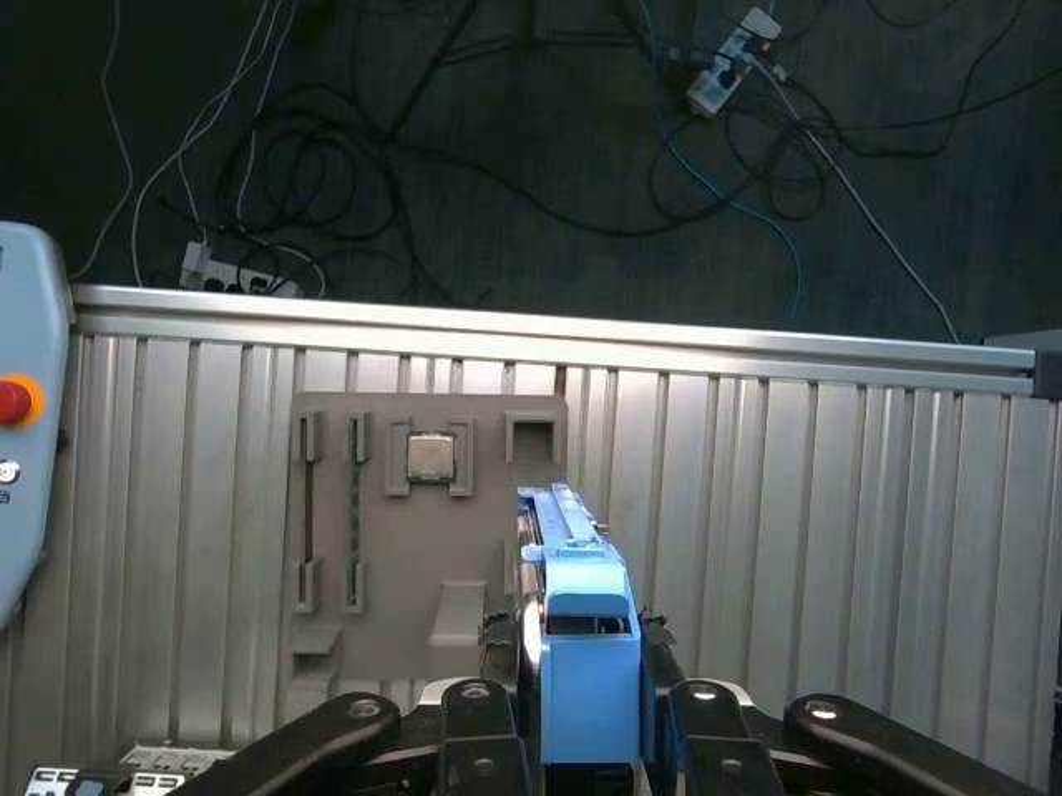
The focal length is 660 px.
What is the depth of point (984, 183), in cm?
136.2
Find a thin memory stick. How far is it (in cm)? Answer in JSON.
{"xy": [355, 514], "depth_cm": 48.2}
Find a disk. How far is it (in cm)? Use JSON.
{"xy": [588, 664], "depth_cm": 13.4}
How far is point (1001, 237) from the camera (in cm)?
136.5
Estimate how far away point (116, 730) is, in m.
0.494
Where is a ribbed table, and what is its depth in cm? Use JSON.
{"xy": [830, 498], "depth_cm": 51.4}
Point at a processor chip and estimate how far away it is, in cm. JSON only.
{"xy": [430, 456], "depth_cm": 48.1}
